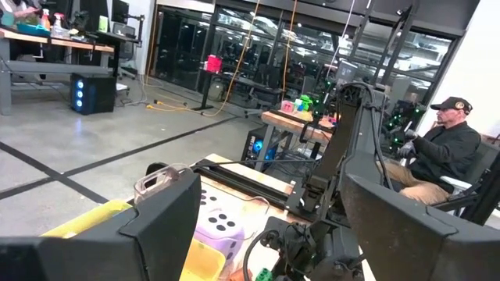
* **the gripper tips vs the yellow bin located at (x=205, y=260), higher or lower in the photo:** higher
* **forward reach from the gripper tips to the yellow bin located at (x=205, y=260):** 25.4 centimetres
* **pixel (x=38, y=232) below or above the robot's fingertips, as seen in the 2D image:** below
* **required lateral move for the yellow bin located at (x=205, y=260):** left
